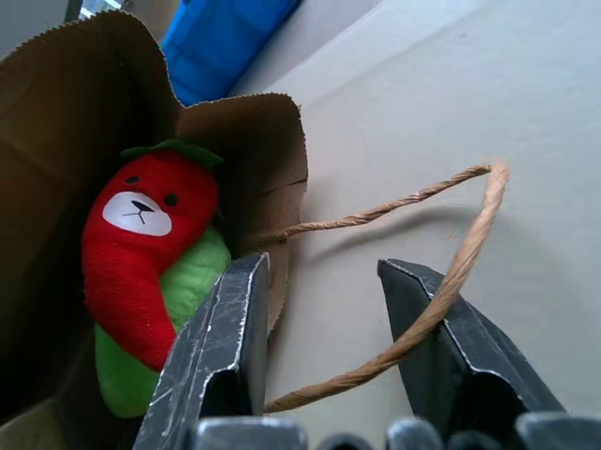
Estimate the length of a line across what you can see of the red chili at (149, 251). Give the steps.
Actual size ≈ 10.0 cm
Opposite edges: (94, 351), (206, 151)
Size in pixels = √((206 − 94)² + (351 − 151)²) = 229 px
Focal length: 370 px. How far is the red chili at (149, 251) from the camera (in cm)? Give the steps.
Depth = focal length × actual size ÷ size in pixels = 370 × 10.0 ÷ 229 = 16.2 cm
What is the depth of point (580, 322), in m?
0.086
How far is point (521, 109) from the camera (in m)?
0.121
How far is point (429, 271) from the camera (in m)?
0.084
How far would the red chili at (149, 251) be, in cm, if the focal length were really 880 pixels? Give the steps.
Depth = focal length × actual size ÷ size in pixels = 880 × 10.0 ÷ 229 = 38.4 cm
